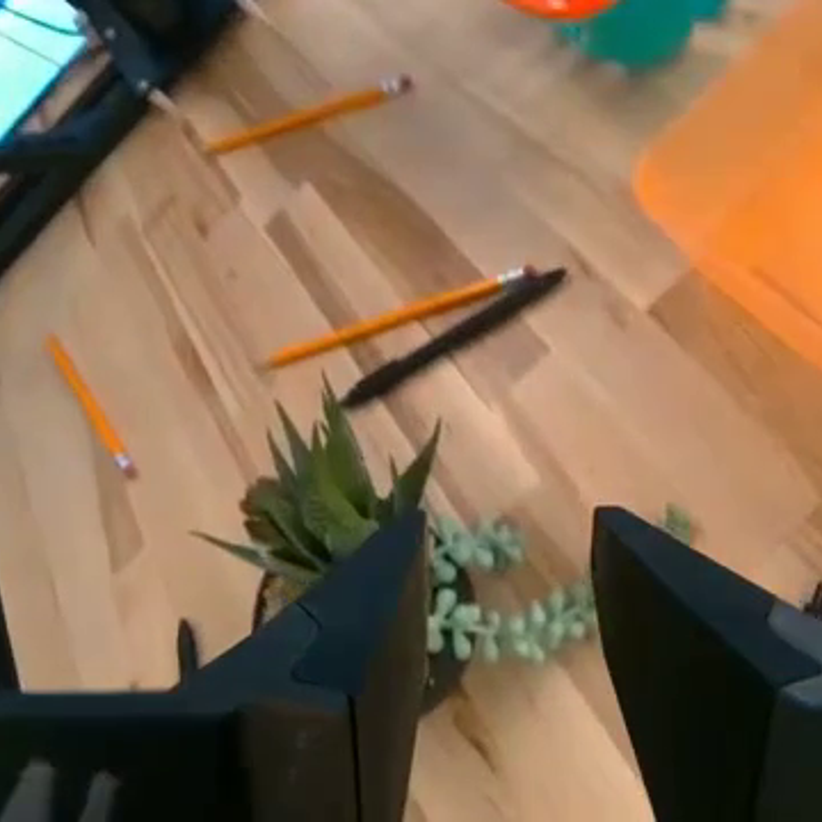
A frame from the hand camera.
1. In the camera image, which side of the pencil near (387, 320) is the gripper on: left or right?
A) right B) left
A)
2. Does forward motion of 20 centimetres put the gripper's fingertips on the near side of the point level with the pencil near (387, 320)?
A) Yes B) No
A)
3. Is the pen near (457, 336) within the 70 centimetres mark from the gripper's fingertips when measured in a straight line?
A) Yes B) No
A)
